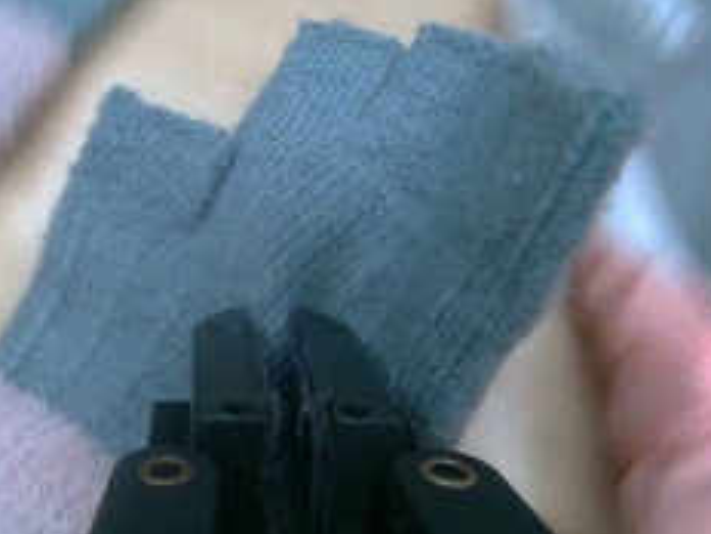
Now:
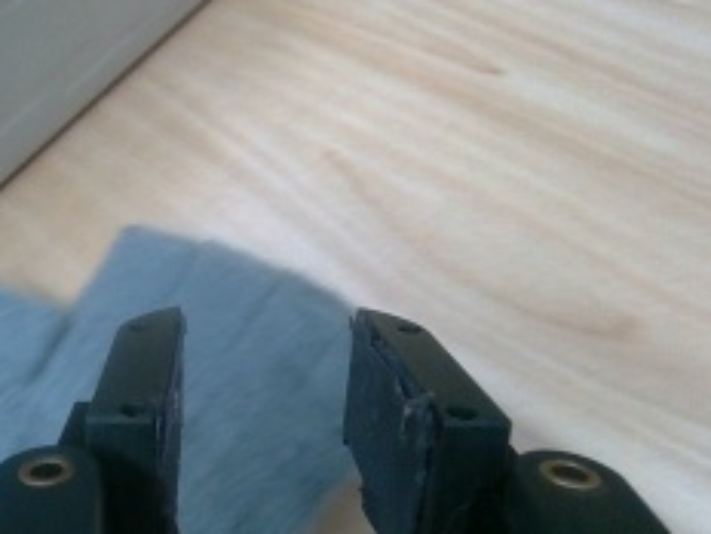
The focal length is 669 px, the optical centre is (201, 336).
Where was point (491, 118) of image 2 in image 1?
out of view
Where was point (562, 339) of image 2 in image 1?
out of view
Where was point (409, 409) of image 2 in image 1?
on the gripper
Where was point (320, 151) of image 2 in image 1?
out of view
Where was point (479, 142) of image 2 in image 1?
out of view
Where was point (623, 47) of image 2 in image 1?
out of view
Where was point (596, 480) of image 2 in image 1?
on the gripper
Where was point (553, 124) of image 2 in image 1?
out of view
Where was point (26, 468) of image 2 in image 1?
on the gripper
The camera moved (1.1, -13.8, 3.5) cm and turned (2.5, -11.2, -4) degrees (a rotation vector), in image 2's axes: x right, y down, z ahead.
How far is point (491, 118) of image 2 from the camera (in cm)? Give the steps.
Match in image 1: out of view, so can't triangulate
Depth: about 20.5 cm
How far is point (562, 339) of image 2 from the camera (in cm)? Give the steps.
Match in image 1: out of view, so can't triangulate
Depth: about 17.1 cm
